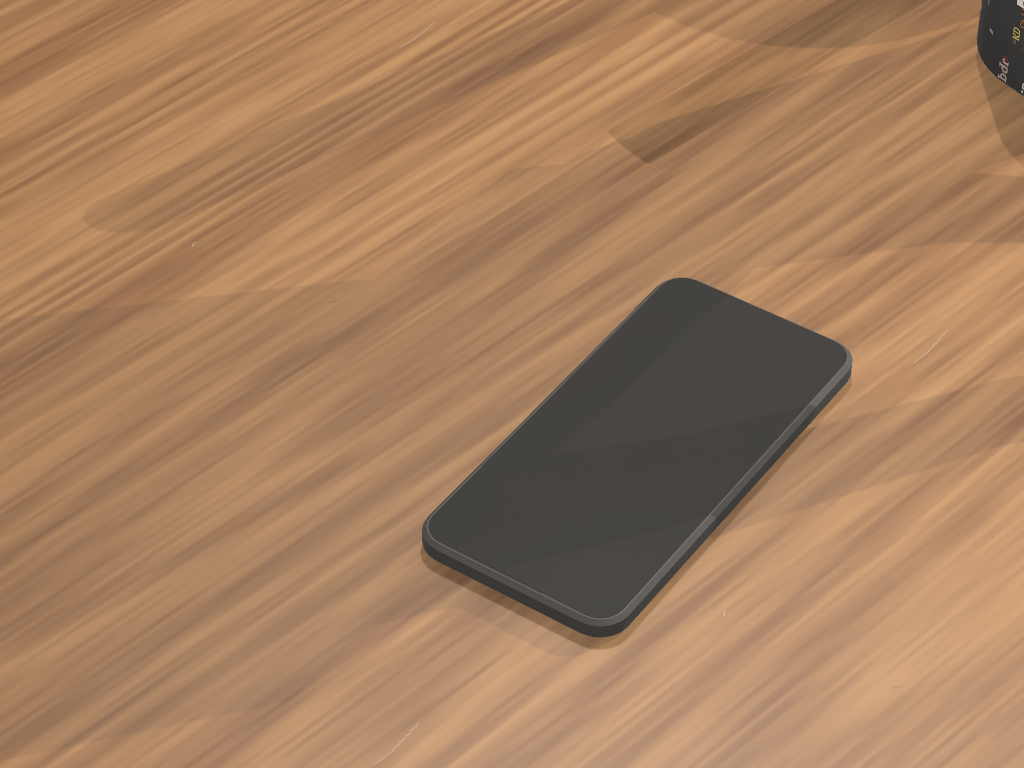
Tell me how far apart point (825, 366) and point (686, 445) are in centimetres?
6.1

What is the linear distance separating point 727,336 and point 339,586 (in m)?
0.17

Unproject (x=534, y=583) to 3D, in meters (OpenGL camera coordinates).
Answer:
(0.007, -0.062, -0.975)

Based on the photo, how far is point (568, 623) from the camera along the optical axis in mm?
969

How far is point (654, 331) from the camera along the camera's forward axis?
106.1 centimetres

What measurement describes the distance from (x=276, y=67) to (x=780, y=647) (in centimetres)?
34.0

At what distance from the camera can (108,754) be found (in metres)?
0.93

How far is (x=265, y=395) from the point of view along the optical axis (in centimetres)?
104.9

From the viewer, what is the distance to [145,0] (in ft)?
3.98

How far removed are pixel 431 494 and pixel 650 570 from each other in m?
0.08

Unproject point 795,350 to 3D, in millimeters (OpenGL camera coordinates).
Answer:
(95, 11, -1054)

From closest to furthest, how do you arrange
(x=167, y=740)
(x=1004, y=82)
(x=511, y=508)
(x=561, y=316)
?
1. (x=167, y=740)
2. (x=511, y=508)
3. (x=561, y=316)
4. (x=1004, y=82)

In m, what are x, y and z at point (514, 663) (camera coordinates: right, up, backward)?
(0.001, -0.085, -0.961)

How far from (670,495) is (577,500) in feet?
0.10

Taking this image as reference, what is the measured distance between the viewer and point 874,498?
3.329ft

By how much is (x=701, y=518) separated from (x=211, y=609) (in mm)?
157

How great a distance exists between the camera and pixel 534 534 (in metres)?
0.99

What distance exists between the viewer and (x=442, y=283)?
1.09 metres

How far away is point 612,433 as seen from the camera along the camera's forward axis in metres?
1.02

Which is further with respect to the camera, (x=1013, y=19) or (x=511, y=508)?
(x=1013, y=19)

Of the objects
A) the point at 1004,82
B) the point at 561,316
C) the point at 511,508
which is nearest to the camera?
the point at 511,508

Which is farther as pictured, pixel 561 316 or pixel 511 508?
pixel 561 316

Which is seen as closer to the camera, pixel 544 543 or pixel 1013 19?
pixel 544 543
